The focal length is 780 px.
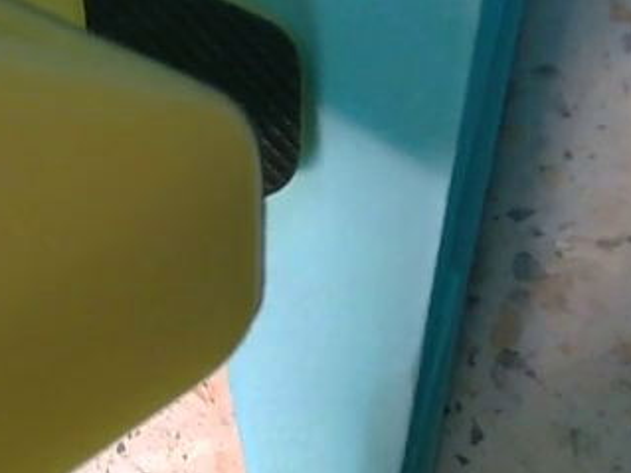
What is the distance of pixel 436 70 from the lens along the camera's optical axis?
0.237ft

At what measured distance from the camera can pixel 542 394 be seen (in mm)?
74

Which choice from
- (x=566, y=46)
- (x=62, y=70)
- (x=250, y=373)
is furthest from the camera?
(x=250, y=373)

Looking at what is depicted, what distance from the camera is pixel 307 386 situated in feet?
0.290

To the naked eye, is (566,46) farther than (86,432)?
Yes

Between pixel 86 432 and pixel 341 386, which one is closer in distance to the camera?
pixel 86 432

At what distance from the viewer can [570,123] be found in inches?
2.73

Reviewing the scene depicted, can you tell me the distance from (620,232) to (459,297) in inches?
0.67

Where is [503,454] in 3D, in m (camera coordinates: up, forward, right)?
(-0.022, 0.077, 0.019)

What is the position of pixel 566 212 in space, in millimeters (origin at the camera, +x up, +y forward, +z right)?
(2, 70, 23)

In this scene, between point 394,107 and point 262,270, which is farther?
point 394,107

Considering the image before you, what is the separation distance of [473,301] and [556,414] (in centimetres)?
1.4

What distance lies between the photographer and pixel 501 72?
71 millimetres

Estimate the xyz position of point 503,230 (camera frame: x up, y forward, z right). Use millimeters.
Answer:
(1, 74, 18)

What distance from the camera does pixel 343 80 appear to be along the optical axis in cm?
7.8

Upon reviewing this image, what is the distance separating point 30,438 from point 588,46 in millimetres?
55

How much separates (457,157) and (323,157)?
0.050 ft

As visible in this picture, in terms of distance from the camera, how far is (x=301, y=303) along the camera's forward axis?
87 mm

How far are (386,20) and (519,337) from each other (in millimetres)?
33

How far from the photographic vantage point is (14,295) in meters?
0.034

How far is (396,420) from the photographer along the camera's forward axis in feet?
0.265

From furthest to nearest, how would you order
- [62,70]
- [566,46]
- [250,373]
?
[250,373]
[566,46]
[62,70]
